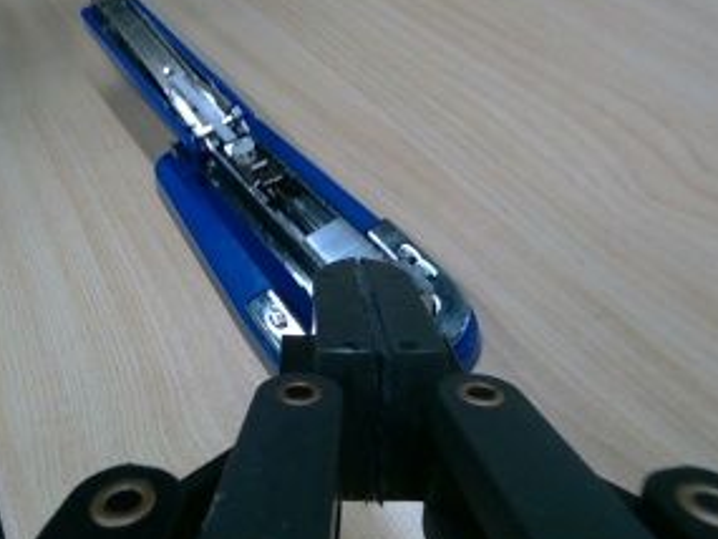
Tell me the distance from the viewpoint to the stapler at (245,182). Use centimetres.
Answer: 16.9 cm
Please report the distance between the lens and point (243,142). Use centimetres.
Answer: 17.9 cm
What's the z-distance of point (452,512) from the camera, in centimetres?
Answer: 6.7 cm
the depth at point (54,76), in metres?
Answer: 0.264 m
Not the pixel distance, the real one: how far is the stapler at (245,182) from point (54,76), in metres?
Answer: 0.167 m
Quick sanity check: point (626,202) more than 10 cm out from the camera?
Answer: yes
